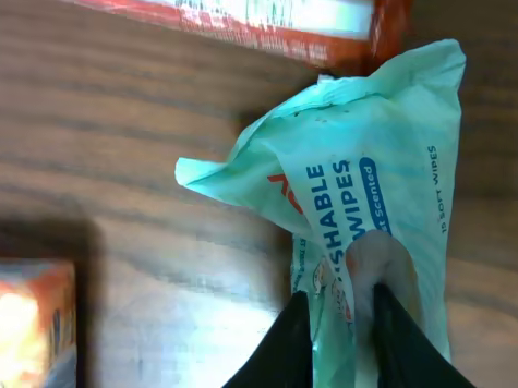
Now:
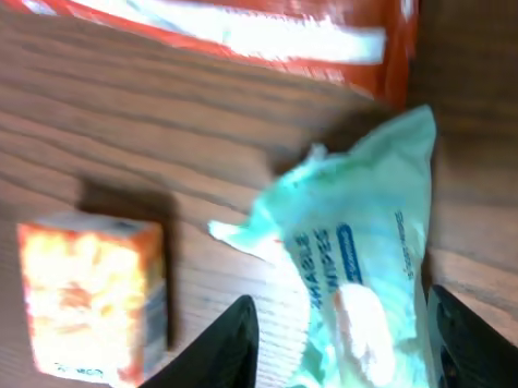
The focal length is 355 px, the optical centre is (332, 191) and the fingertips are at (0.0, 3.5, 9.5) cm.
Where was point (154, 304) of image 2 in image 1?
[58, 385]
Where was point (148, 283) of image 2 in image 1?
[51, 351]
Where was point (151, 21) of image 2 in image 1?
out of view
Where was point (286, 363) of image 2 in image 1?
out of view
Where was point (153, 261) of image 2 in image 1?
[59, 316]
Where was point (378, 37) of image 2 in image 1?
[366, 6]
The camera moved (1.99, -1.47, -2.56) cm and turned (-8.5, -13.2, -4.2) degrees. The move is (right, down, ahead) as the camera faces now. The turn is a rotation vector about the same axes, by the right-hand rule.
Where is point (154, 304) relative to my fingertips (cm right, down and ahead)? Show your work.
Match in image 1: (58, 385)
Lens distortion: small
Without the rotation = (58, 385) rotated by (8.5, 13.2, 4.2) degrees = (173, 288)
Disparity in x = 173 - 154 = 19 px
Pixels from centre = 173 - 332 = -159 px
Depth = (focal length * move right - pixels from centre * move ahead) / disparity = (355 * 1.99 - (-159) * (-2.56)) / 19 = (706.45 - 407.04) / 19 = 299.41 / 19 = 15.8 cm
Right of the camera: about -8.1 cm
Down from the camera: about 5.1 cm
From the fingertips = (right, down, depth) - fingertips = (-8.1, 5.1, 15.8) - (0.0, 3.5, 9.5) = (-8.1, 1.6, 6.3) cm
Would the fingertips close on that exact spot? no
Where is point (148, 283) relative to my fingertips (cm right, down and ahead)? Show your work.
Match in image 1: (51, 351)
Lens distortion: small
Without the rotation = (51, 351) rotated by (8.5, 13.2, 4.2) degrees = (167, 260)
Disparity in y = 260 - 283 = -23 px
Pixels from centre = 260 - 191 = 69 px
Depth = (focal length * move down - pixels from centre * move ahead) / disparity = (355 * (-1.47) - 69 * (-2.56)) / (-23) = (-521.85 - (-176.64)) / (-23) = -345.21 / (-23) = 15.0 cm
Right of the camera = (x - centre x) * depth / focal length = (148 - 332) * 15.0 / 355 = -7.8 cm
Down from the camera = (y - centre y) * depth / focal length = (283 - 191) * 15.0 / 355 = 3.9 cm
From the fingertips = (right, down, depth) - fingertips = (-7.8, 3.9, 15.0) - (0.0, 3.5, 9.5) = (-7.8, 0.4, 5.5) cm
Would the fingertips close on that exact spot? no
